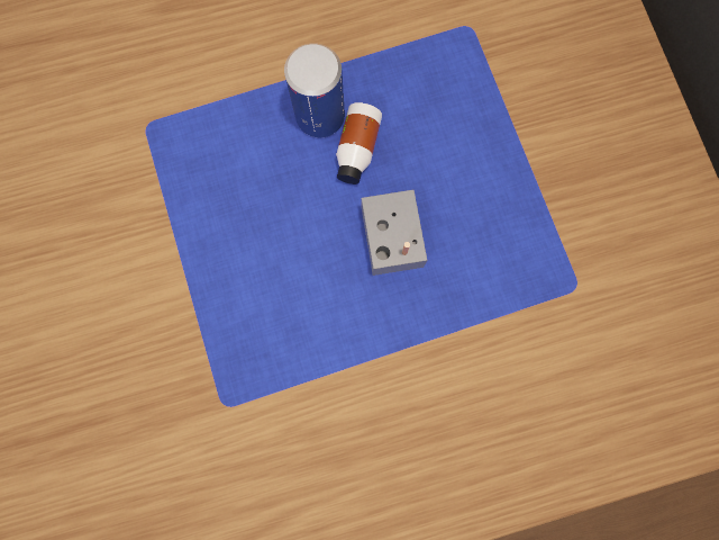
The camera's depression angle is 79°.
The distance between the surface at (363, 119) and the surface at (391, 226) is 6 in.
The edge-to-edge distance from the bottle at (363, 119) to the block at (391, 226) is 1 in.
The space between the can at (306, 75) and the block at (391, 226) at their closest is 4 in.
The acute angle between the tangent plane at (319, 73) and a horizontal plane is 0°.
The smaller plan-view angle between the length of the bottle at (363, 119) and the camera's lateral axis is 76°.
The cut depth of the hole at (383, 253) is 1 in.
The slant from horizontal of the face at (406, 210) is 0°.
